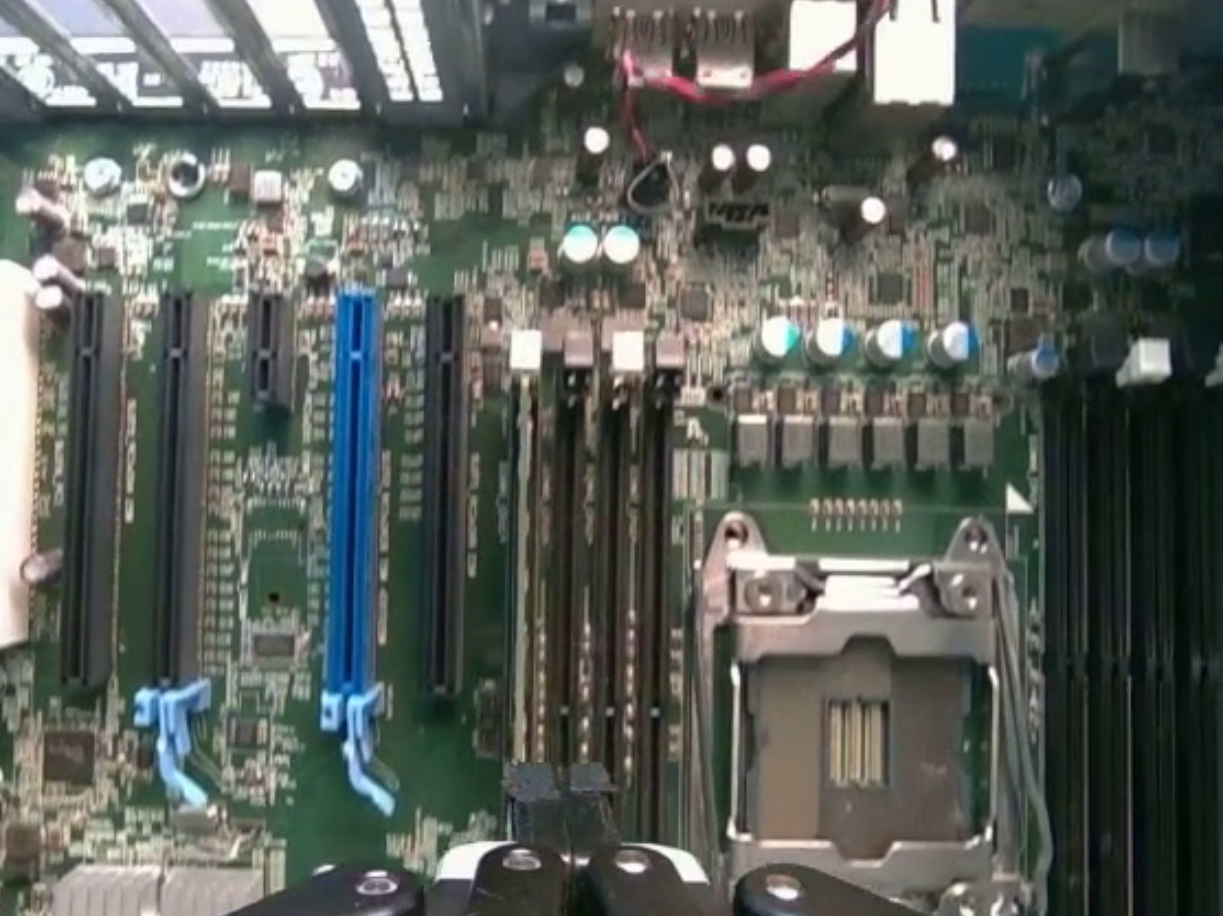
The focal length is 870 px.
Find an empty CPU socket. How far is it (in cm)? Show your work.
Location: (855, 730)
Edges: (712, 704), (1000, 704)
Size in pixels = 1000 - 712 = 288 px
Physical size ~ 6.6 cm
Depth = focal length * physical size / size in pixels = 870 * 6.6 / 288 = 19.9 cm
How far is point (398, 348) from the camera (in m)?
0.205
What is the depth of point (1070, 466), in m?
0.200
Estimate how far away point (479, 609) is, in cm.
20.2
